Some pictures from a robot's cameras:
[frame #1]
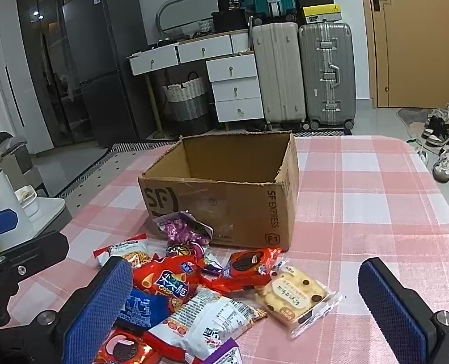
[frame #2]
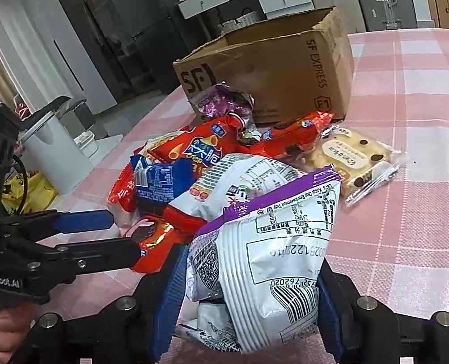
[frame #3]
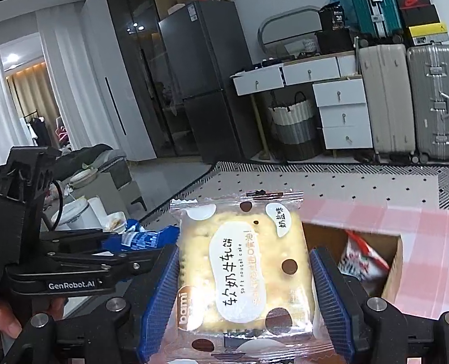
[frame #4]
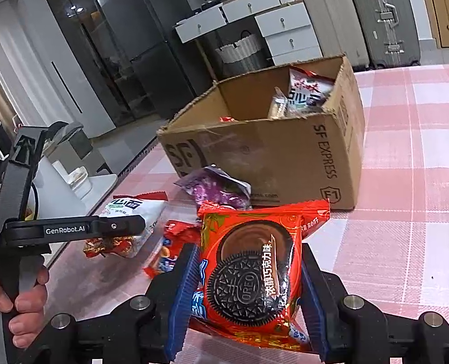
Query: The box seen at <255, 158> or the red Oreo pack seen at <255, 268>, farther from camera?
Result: box
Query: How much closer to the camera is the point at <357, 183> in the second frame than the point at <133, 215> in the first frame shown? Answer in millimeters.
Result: 356
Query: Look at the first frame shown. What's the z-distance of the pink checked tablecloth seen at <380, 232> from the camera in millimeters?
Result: 366
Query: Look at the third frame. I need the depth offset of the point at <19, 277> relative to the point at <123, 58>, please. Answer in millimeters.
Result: -2898
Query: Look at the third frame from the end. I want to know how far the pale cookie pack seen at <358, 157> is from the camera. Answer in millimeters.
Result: 223
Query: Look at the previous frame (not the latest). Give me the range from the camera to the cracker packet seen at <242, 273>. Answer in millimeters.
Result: 122
